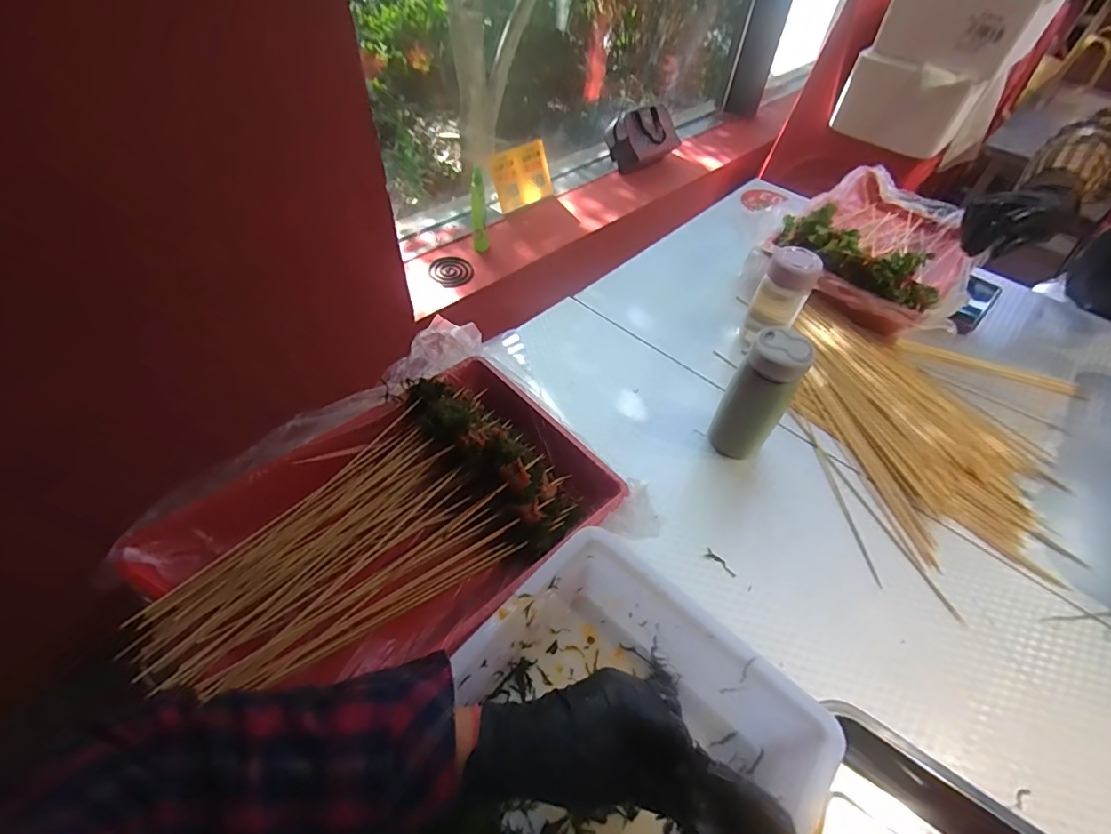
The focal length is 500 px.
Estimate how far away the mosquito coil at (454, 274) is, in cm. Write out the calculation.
Endpoints: (428, 272), (474, 272)
True span ≈ 11.7 cm
Span in pixels = 474 - 428 = 46 px
Depth = focal length · true span / span in pixels = 500 · 11.7 / 46 = 127.2 cm
